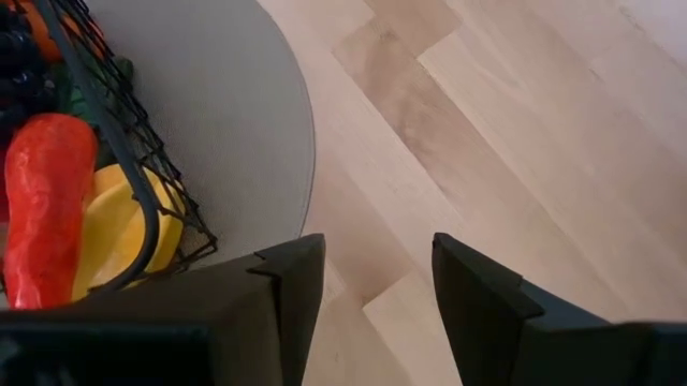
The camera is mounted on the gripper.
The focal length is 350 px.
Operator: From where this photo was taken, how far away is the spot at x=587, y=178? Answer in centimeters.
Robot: 23.6 centimeters, roughly.
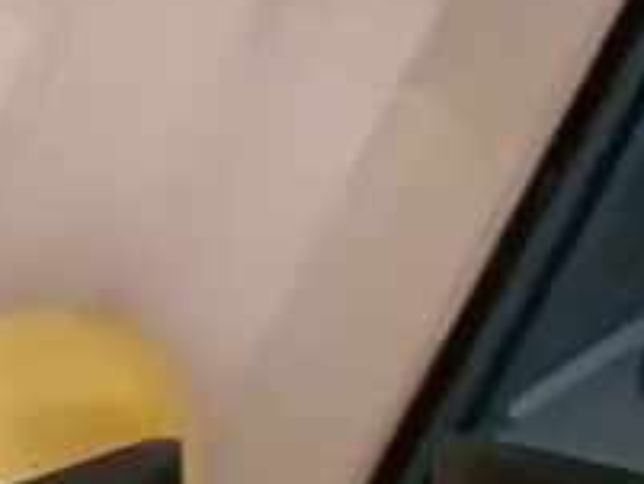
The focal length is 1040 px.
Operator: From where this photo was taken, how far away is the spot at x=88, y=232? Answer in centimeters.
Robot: 28.8 centimeters, roughly.
